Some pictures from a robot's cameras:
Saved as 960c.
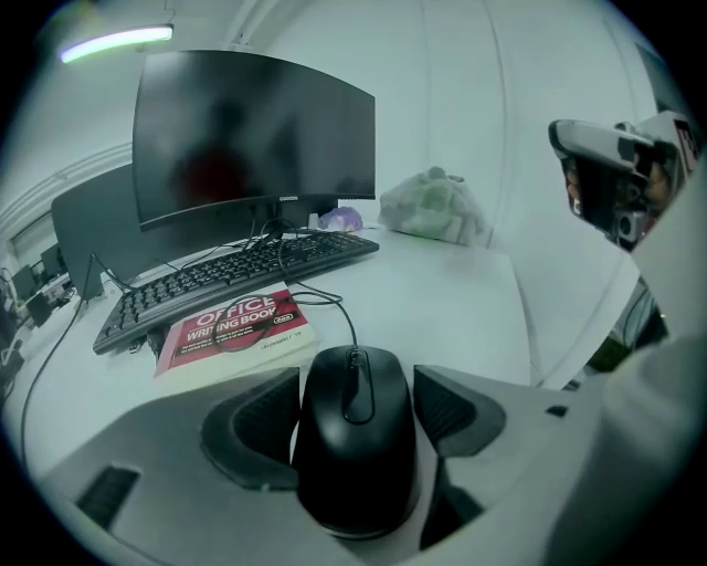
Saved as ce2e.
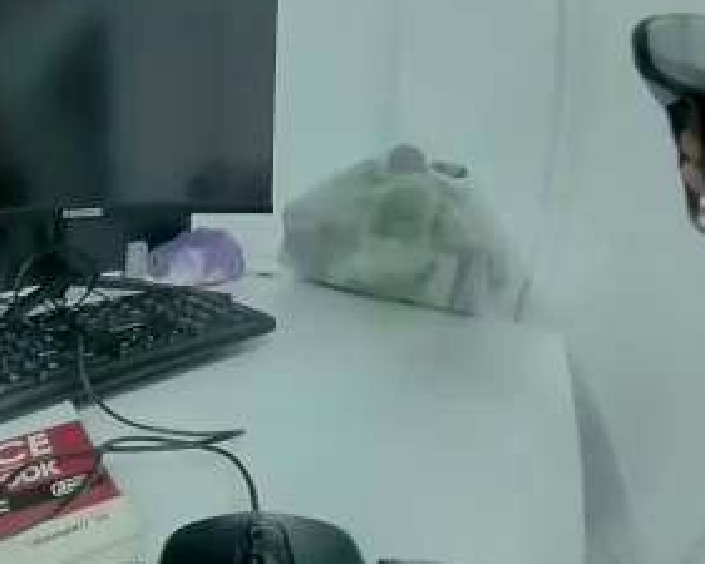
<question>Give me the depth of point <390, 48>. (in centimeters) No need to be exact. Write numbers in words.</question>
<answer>Seventy-one centimetres.</answer>
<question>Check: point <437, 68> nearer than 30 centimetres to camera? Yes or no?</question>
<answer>No.</answer>
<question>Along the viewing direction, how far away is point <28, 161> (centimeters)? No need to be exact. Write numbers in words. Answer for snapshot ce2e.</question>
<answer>Twenty-eight centimetres.</answer>
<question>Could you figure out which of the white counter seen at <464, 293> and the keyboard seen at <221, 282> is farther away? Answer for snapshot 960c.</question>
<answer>The white counter.</answer>
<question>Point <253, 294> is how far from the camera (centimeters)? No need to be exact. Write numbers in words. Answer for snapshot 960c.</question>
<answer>Seventeen centimetres.</answer>
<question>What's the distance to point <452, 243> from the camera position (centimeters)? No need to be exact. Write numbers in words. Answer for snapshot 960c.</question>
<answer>Forty-eight centimetres.</answer>
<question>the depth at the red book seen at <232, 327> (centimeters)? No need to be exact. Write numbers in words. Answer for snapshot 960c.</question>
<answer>Twelve centimetres.</answer>
